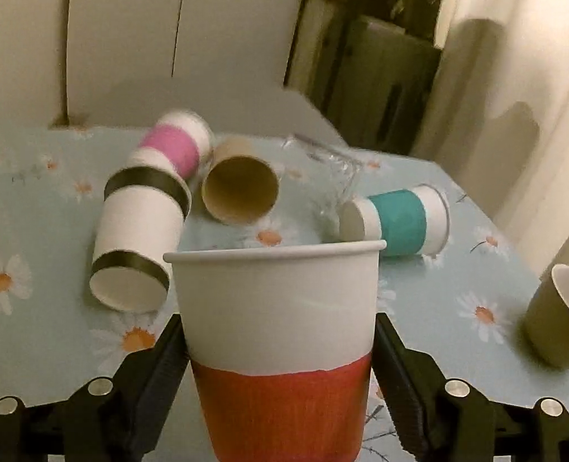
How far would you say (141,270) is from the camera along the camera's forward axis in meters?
0.20

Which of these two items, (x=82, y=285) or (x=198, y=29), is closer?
(x=82, y=285)

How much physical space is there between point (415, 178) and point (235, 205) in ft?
1.03

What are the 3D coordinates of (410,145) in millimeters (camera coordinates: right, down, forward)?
(459, -310, 1174)

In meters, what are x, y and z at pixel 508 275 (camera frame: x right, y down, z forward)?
(0.272, 0.053, 0.353)

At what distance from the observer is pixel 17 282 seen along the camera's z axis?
0.21 meters

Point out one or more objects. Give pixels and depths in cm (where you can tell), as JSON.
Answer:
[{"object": "black-banded cup", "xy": [138, 246], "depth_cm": 20.2}, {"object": "clear glass", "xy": [330, 168]}, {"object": "teal-banded cup", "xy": [397, 221], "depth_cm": 29.4}, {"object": "table", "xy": [1, 363], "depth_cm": 15.7}, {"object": "red band", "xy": [283, 426]}, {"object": "brown cup", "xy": [241, 190], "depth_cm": 33.0}]

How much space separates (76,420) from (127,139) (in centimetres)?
43.6

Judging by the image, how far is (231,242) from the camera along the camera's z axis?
0.999 ft

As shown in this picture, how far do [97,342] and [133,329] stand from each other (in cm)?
2.7

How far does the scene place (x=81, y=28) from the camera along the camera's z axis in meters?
1.10

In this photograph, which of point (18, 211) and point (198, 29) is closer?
point (18, 211)

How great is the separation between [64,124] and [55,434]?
1709 mm

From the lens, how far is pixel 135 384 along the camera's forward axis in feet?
0.25

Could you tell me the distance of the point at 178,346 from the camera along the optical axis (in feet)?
0.33

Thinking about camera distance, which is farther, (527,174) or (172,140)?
(527,174)

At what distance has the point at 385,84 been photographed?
1043 mm

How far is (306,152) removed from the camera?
336 mm
